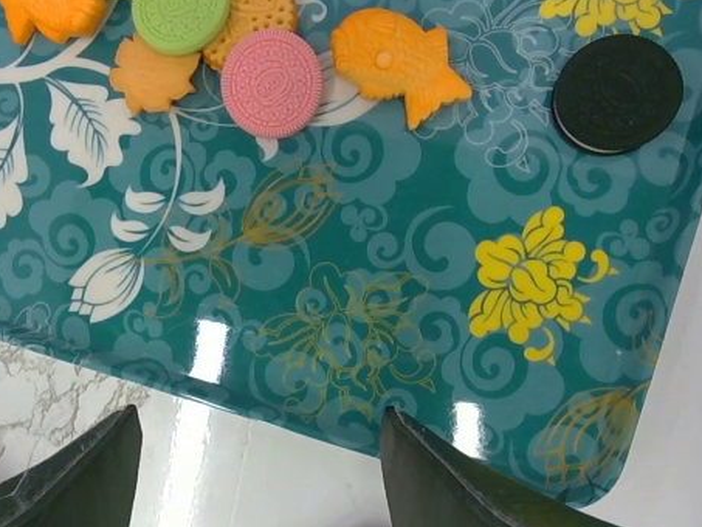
Operator: Which sideways direction should the gripper take to stay clear of the tray at pixel <304, 282>?
Robot: left
Operator: In the picture, do the jaws of the gripper sit to the left or to the right of the black cookie at pixel <620, 86>?
Robot: left
Operator: With the tray at pixel <304, 282> as the reference, is the black cookie at pixel <620, 86> down or up on screen?
Robot: up
Operator: Using the round orange cookie at pixel <262, 3> as the anchor, say whether the black cookie at pixel <620, 86> is right or left of it in the image.
Robot: right
Operator: which way does the pink cookie at pixel <273, 76> need to move to get to the black cookie at pixel <620, 86>? left or right?
Robot: right
Operator: Does the round orange cookie at pixel <262, 3> need to move down or up in the image so that it reaches the tray at pixel <304, 282>?
Robot: down
Operator: Up or down in the image: which way must the tray at pixel <304, 282> move to reach the pink cookie at pixel <273, 76>?
Robot: up
